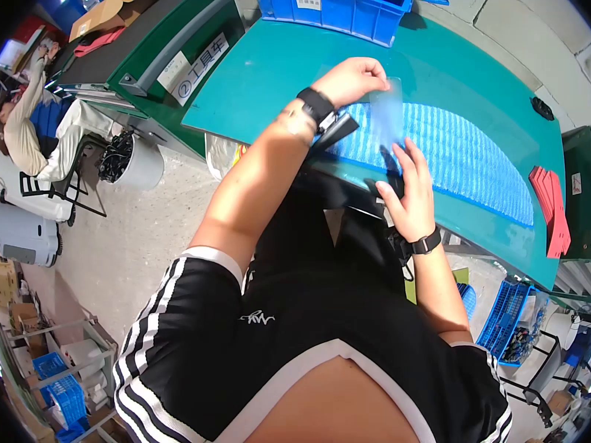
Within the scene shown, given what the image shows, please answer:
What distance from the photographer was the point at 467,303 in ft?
2.464

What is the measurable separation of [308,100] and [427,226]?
0.798ft

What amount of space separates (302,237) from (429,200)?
343mm

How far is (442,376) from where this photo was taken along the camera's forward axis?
158 mm

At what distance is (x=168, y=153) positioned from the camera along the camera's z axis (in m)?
1.191

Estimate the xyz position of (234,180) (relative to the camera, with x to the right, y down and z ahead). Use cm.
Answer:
(-7.9, -5.2, 28.1)

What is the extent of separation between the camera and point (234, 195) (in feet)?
0.902

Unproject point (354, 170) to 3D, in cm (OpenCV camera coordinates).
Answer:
(9.3, -8.2, 34.9)

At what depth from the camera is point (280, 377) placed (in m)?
0.162

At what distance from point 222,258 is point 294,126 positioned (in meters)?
0.181

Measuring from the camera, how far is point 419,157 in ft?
0.912

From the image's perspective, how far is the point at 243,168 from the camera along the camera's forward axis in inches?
11.01

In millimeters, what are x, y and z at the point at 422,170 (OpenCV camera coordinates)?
(178, -72, 278)

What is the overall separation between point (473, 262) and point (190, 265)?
1.376 meters

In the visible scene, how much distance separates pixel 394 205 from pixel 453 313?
8.50 inches

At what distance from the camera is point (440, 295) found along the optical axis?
297 mm

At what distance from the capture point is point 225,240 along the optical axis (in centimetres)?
27.6
